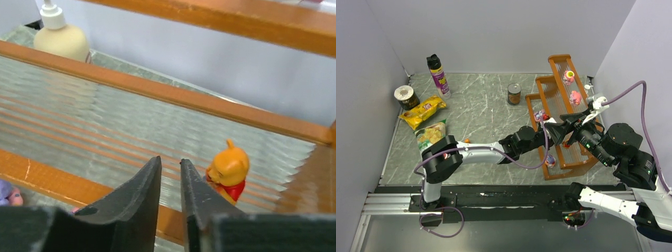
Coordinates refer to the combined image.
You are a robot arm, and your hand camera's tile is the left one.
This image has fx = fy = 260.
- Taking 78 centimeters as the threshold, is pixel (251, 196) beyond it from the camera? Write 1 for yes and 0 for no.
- 0
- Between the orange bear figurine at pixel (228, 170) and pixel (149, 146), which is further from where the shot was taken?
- pixel (149, 146)
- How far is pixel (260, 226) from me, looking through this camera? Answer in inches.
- 1.2 inches
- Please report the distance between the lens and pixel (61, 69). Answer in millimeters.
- 279 millimeters
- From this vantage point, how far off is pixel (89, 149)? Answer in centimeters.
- 40.4 centimeters
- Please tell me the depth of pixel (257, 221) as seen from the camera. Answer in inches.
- 1.3 inches
